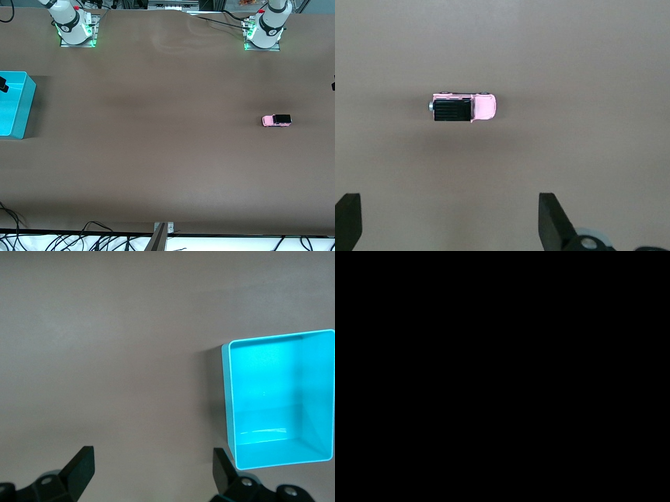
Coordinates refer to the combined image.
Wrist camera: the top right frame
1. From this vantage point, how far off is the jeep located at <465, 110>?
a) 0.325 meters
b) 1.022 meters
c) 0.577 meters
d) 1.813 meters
c
